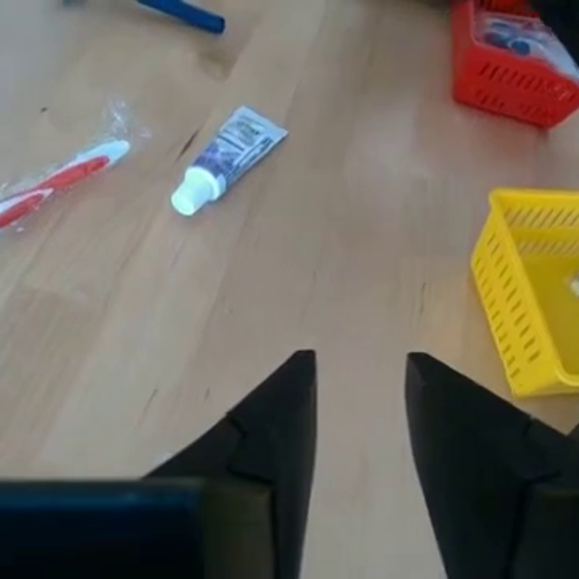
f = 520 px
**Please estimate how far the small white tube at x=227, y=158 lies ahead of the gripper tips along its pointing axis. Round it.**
approximately 9 inches

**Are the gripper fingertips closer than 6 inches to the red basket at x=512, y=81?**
no

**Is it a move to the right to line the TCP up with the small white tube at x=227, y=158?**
no

